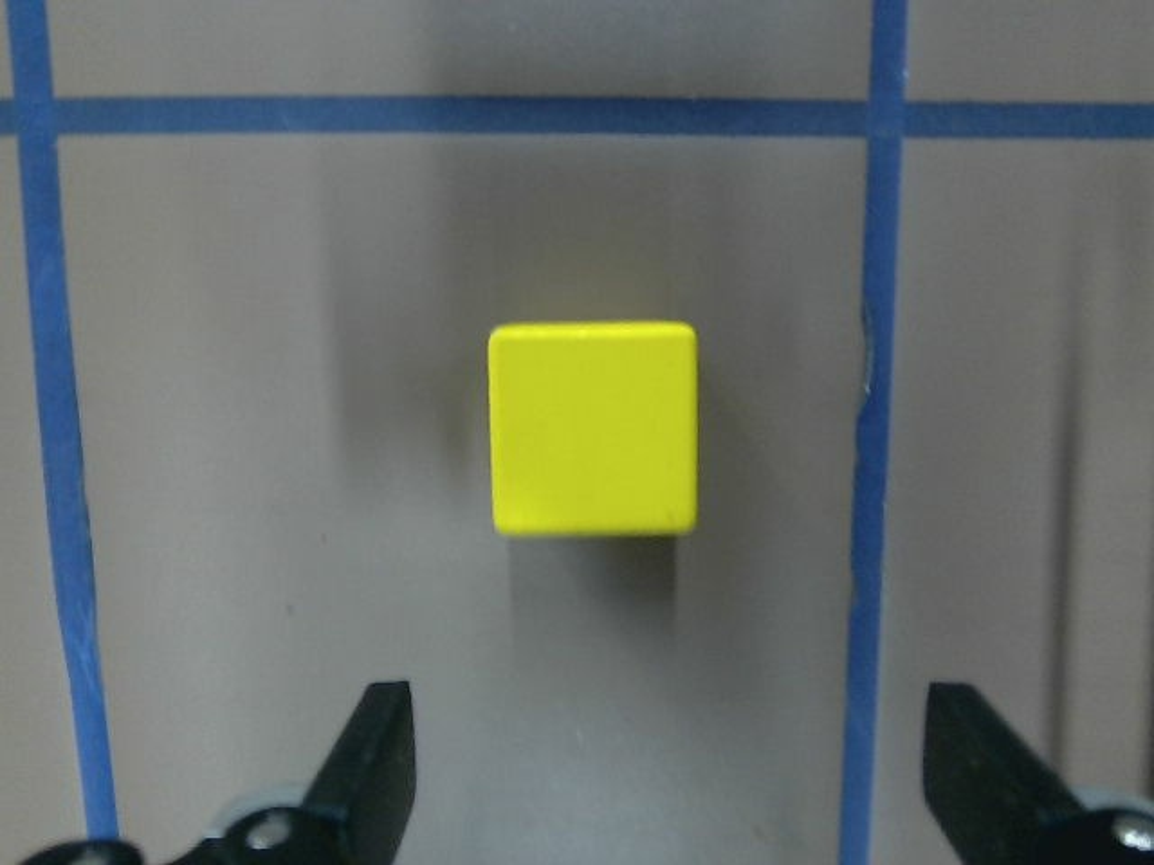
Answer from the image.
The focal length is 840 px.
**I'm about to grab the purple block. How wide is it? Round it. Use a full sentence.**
I can't see the purple block here.

**How about the yellow block, does it exceed 80 mm across?**
no

